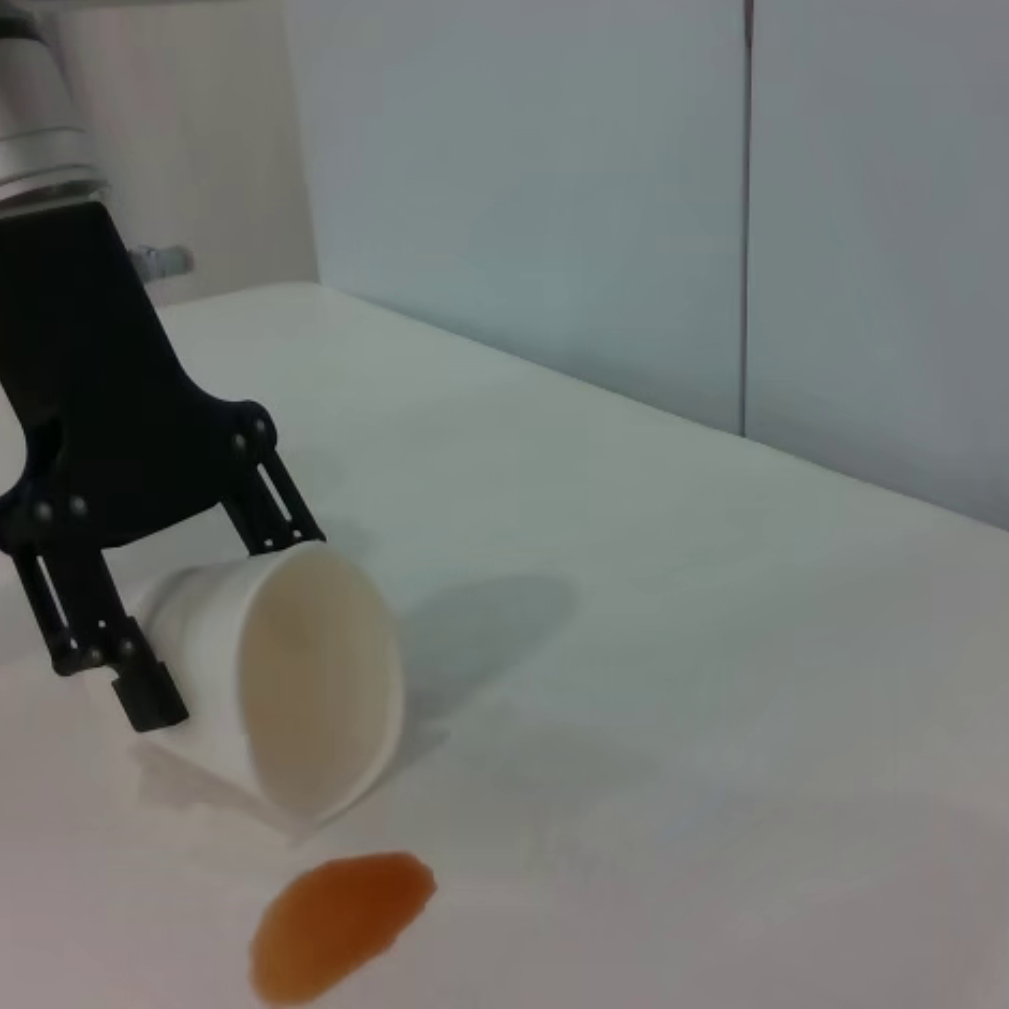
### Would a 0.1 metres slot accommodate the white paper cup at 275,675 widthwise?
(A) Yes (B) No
(A) Yes

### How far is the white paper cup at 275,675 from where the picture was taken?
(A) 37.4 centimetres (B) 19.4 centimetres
(A) 37.4 centimetres

